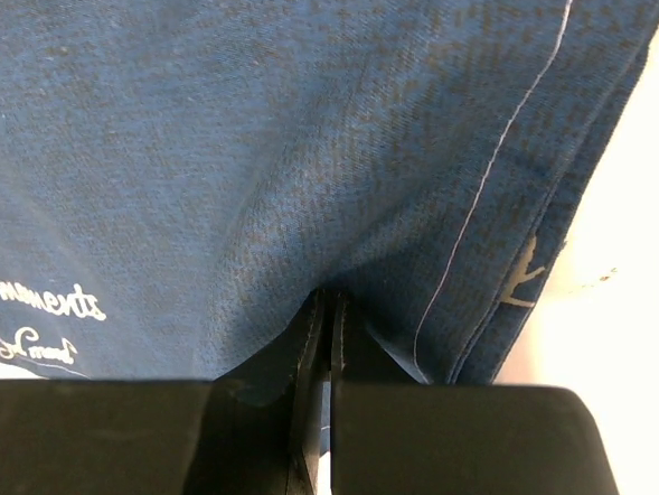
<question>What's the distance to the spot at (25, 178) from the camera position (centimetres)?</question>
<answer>About 17.7 cm</answer>
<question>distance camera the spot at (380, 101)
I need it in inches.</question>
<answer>About 3.9 in</answer>
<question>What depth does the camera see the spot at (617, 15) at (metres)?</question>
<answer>About 0.075 m</answer>
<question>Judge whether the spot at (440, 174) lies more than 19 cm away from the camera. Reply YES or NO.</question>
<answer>NO</answer>
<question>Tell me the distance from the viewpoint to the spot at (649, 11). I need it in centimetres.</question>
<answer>About 7.2 cm</answer>
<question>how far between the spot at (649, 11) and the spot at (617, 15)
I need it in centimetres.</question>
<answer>About 0.5 cm</answer>
